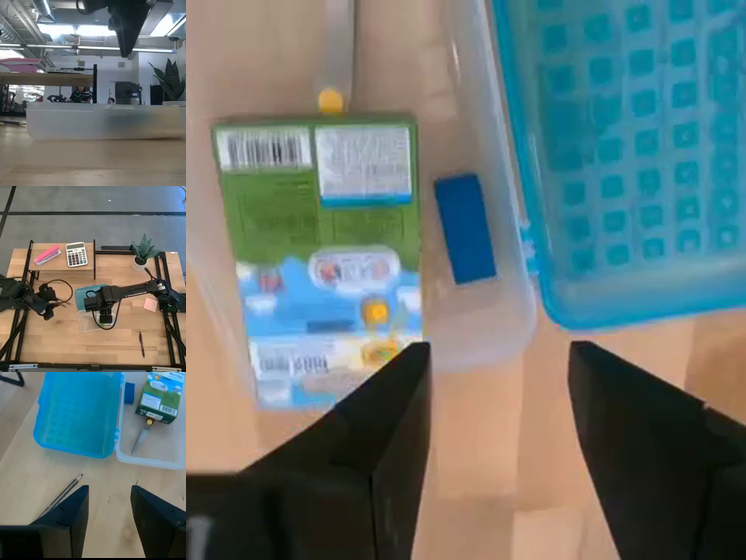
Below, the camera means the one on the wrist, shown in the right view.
Question: What lateral offset do the fingertips have to make up to be aligned with the crayon box near (x=318, y=256)?
Answer: left by 2.3 inches

Question: Along the gripper's forward direction, how far do the fingertips have left to the crayon box near (x=318, y=256)?
Answer: 3.4 inches

